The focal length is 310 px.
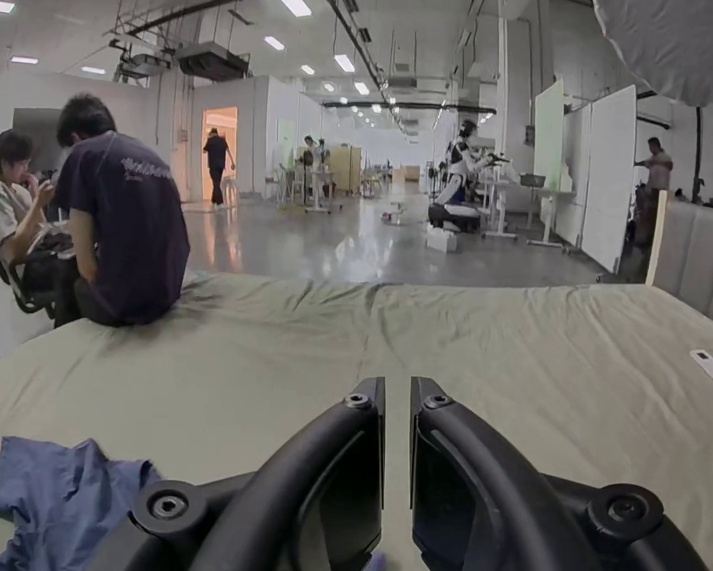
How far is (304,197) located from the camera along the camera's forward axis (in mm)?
5897

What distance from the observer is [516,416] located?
1.440 feet

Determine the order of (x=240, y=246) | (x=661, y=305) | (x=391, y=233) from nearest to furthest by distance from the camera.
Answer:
(x=661, y=305) < (x=240, y=246) < (x=391, y=233)

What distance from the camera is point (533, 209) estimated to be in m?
4.698

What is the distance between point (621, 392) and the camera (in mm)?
428

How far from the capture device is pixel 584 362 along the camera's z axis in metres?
0.537

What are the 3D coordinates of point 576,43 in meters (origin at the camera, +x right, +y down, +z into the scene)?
(4.646, -5.138, 4.141)

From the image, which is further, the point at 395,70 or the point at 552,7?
the point at 395,70

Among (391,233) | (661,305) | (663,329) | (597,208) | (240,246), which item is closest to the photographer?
(663,329)

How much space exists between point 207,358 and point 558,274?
2819mm

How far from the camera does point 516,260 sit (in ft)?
9.356

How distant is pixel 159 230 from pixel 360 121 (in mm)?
7099

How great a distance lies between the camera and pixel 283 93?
21.120 ft

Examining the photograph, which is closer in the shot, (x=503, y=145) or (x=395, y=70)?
(x=503, y=145)

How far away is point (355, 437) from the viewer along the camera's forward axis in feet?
0.260

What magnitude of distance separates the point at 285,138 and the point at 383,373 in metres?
7.525

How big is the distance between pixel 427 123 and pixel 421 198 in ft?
6.244

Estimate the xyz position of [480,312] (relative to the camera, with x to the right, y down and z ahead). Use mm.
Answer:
(333, 79, 801)

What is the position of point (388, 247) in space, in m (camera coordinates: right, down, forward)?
(0.341, -0.410, 3.366)

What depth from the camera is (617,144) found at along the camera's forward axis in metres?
1.953

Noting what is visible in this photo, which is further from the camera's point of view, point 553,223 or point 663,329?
point 553,223

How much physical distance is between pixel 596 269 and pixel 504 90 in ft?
13.698

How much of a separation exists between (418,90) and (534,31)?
10.565 ft
